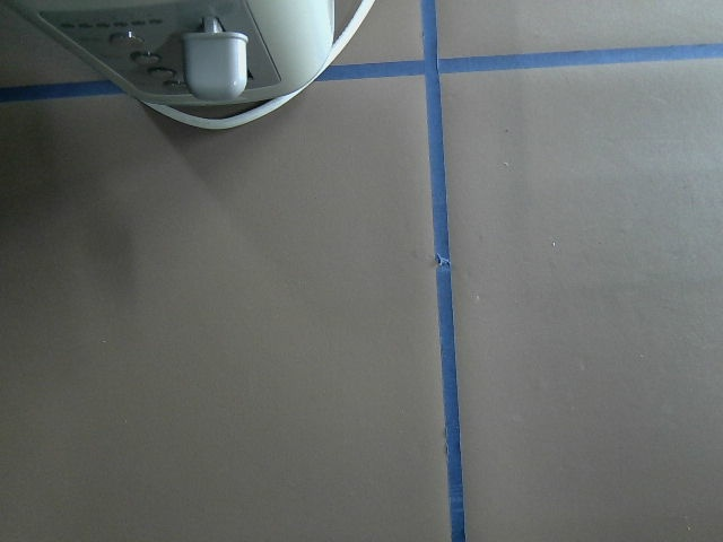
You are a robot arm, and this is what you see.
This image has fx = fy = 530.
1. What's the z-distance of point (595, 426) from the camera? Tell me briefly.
The z-distance from the camera to point (595, 426) is 36.4 cm.
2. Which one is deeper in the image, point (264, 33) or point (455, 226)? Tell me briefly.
Depth comparison of point (455, 226) and point (264, 33): the farther is point (455, 226).
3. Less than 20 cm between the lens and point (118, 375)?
No
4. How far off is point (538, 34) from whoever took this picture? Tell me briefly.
In camera coordinates, point (538, 34) has a depth of 36.0 cm.
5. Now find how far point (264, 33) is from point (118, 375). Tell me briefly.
As the crow flies, point (118, 375) to point (264, 33) is 24.9 cm.
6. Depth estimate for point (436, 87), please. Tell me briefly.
Point (436, 87) appears at a camera distance of 36.0 cm.
